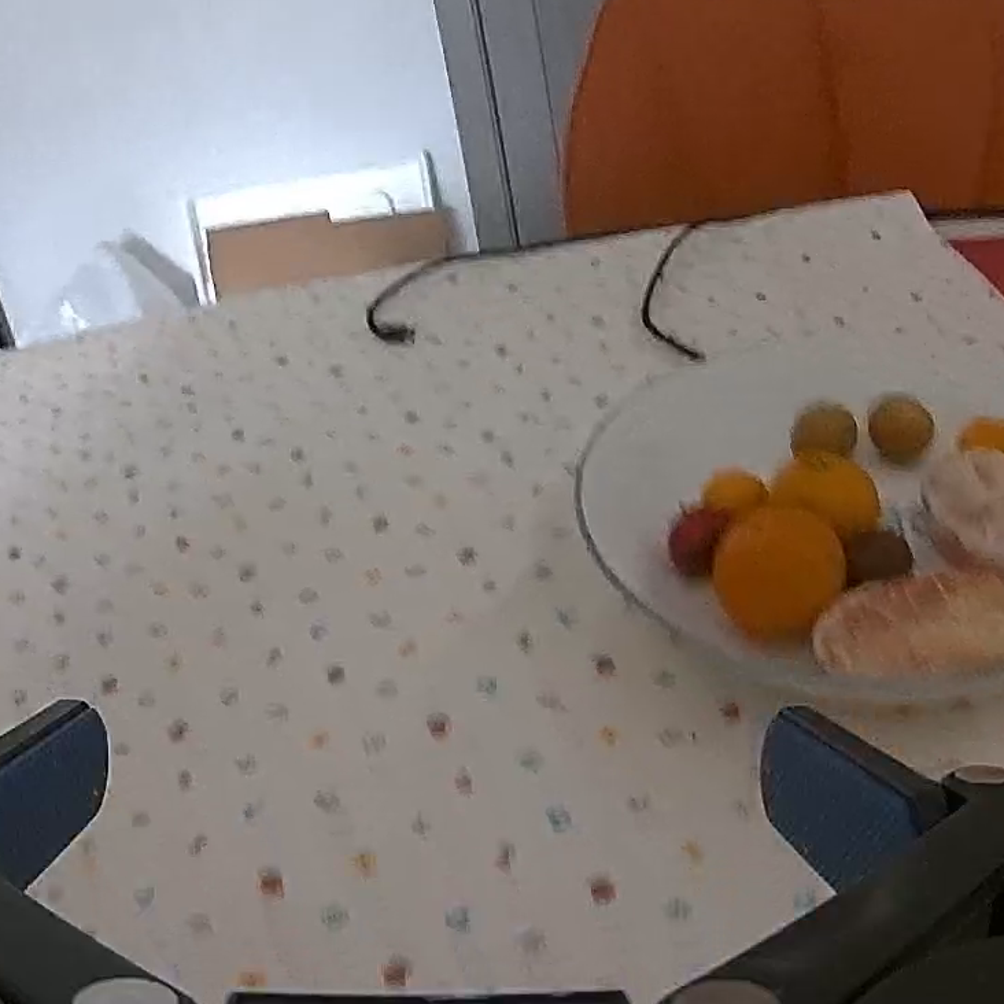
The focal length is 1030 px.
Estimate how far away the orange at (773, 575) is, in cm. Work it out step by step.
Physical size ≈ 4.1 cm
Edge pixels: (734, 622), (822, 518)
Size in the image = sqrt((822 - 734)^2 + (622 - 518)^2) = 136 px
Depth = focal length * physical size / size in the image = 1030 * 4.1 / 136 = 31.1 cm
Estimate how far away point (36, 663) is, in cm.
37.6
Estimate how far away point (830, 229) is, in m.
0.593
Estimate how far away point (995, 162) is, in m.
0.728
